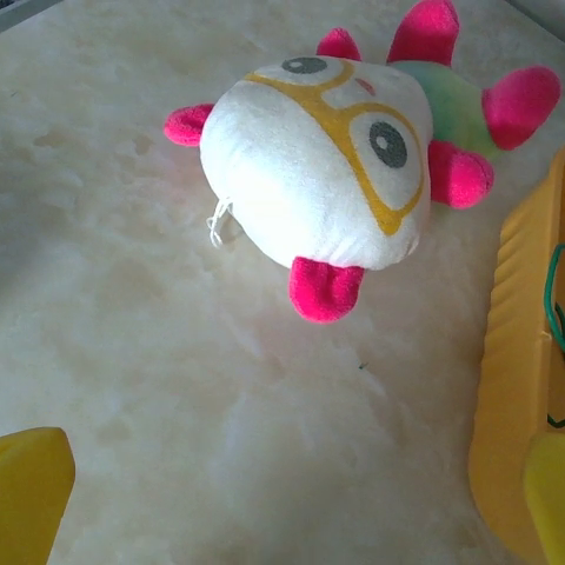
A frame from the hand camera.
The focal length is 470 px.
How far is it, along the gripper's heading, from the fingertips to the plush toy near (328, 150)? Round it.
Approximately 13 centimeters.

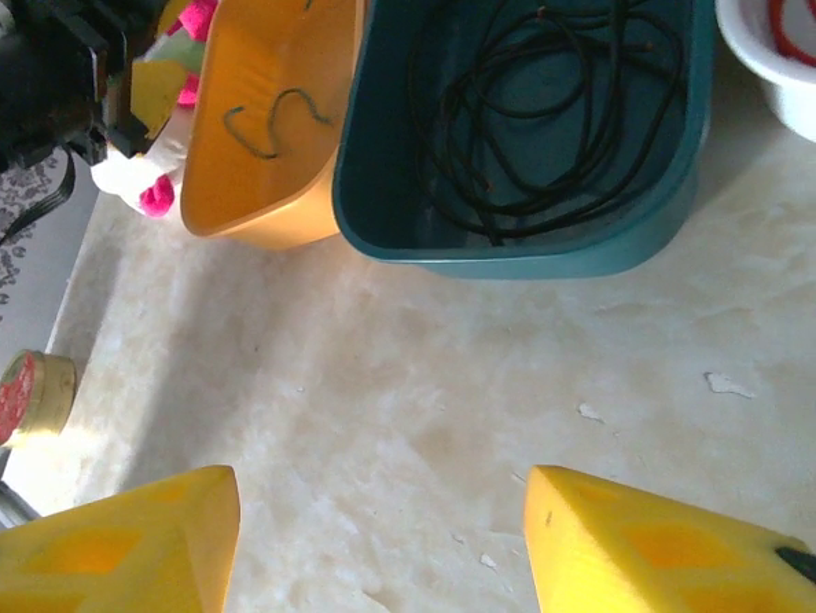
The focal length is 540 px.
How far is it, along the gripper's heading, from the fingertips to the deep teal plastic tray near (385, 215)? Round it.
Approximately 21 centimeters.

